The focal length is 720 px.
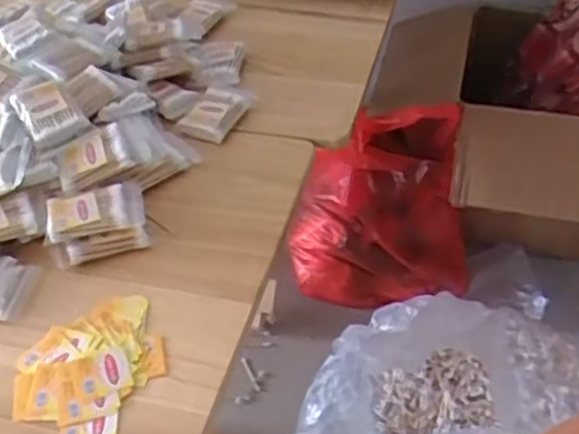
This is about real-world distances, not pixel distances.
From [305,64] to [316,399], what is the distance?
1.585ft

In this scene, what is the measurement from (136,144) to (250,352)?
566 millimetres

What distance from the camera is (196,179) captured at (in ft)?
2.442

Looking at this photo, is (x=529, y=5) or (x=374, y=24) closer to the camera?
(x=374, y=24)

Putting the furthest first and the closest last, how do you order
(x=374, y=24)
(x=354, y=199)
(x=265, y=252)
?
(x=354, y=199) → (x=374, y=24) → (x=265, y=252)

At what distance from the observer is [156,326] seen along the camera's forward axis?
0.612 meters

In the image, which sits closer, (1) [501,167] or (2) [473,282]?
(1) [501,167]

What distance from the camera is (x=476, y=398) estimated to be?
1.018 meters

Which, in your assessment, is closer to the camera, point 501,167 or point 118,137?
point 118,137

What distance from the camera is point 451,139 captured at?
1.169 m

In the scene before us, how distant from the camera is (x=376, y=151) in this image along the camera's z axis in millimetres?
1204

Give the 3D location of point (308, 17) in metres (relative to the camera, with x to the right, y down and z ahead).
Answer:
(0.026, -0.271, 0.974)

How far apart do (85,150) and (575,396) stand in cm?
71.4

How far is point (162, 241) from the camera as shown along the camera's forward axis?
0.683 m

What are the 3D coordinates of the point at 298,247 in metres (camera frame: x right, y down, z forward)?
(0.016, 0.055, 1.300)

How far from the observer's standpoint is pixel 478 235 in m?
1.235

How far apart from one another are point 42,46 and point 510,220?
751mm

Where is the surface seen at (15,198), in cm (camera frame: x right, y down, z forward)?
(-26.1, -1.8, 67.9)

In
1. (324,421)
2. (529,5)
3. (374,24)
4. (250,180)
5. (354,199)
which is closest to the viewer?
(250,180)

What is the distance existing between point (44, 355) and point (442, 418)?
2.106 feet

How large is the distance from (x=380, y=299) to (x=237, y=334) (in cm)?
67.7

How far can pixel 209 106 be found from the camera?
2.663 ft

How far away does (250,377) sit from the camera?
1173 mm
